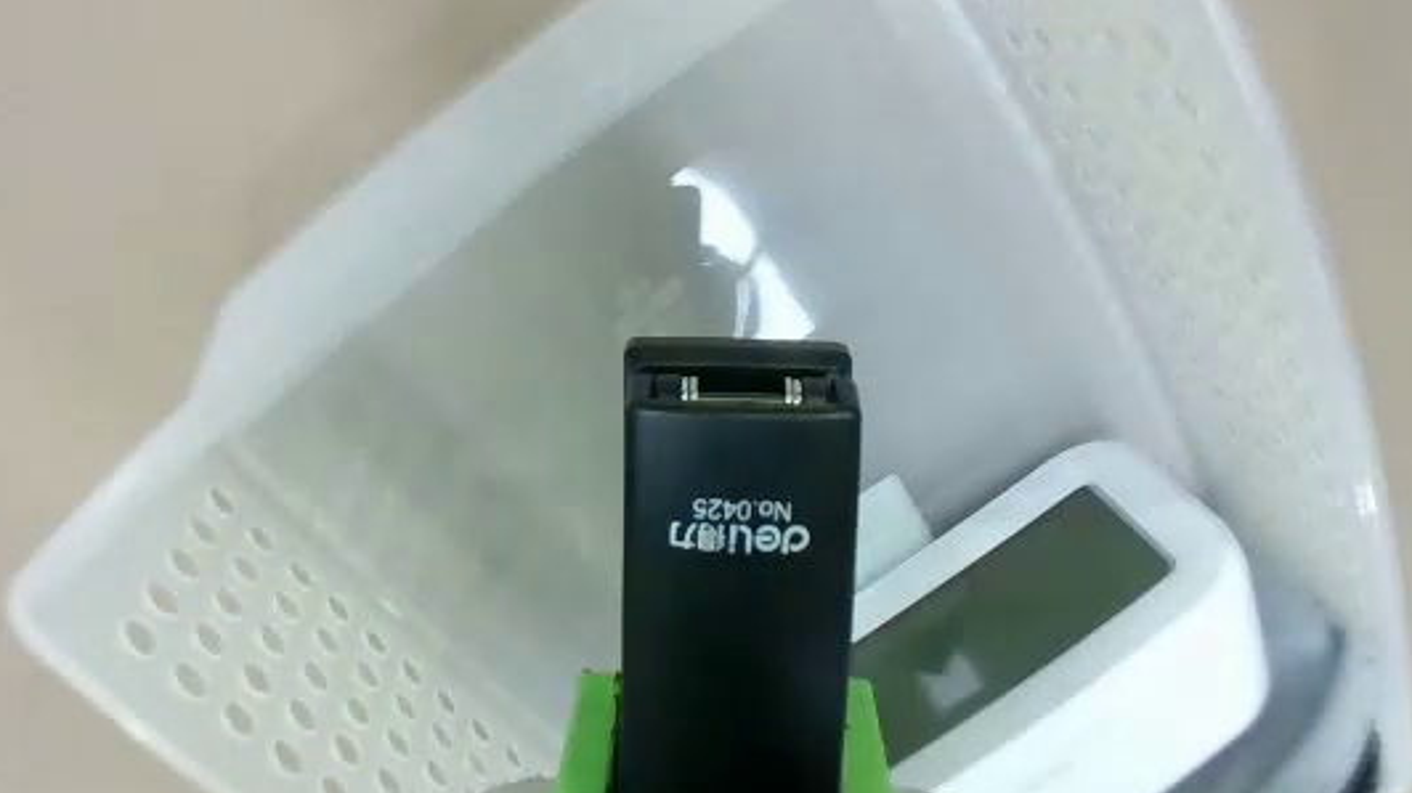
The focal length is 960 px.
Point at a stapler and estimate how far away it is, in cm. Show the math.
Location: (736, 659)
Edge pixels: (621, 687), (844, 693)
Size in the image = √((844 - 621)² + (693 - 687)²) = 223 px
True size ≈ 2.6 cm
Distance from the camera = focal length × true size / size in the image = 960 × 2.6 / 223 = 11.2 cm
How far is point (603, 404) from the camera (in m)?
0.212
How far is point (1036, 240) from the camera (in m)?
0.209
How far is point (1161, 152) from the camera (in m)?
0.157
